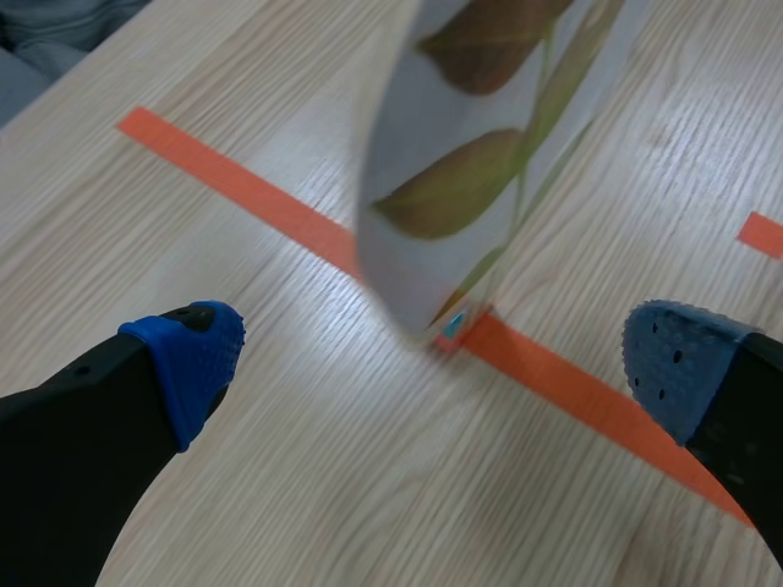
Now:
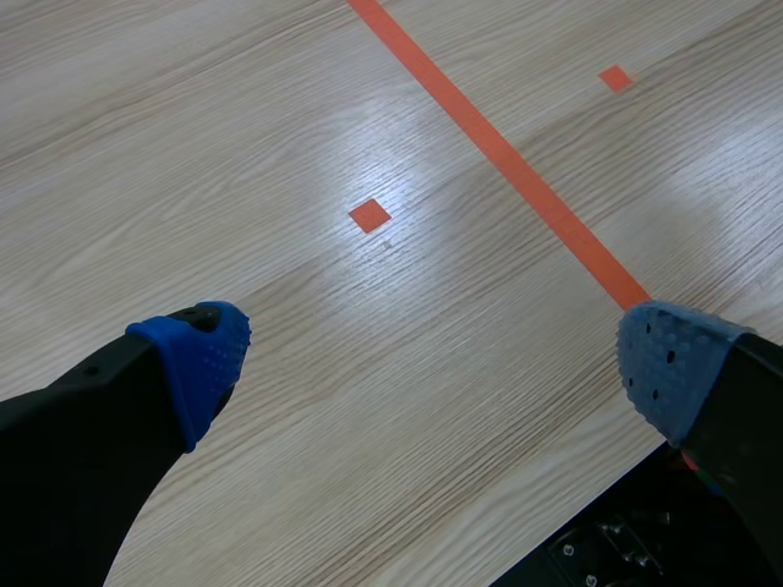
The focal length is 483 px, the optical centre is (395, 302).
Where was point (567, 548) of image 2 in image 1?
out of view
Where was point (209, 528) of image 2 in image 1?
out of view
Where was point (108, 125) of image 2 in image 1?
out of view
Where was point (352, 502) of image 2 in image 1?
out of view
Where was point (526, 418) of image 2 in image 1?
out of view
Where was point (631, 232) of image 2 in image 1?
out of view
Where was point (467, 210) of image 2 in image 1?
out of view
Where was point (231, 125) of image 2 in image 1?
out of view
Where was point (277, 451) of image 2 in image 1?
out of view
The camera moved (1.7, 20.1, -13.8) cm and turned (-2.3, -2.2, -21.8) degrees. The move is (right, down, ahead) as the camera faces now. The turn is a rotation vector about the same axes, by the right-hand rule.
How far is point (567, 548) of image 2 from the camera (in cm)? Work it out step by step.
In image 1: out of view, so can't triangulate
Depth by eye ≈ 24.2 cm
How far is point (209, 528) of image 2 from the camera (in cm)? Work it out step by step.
In image 1: out of view, so can't triangulate
Depth by eye ≈ 24.3 cm
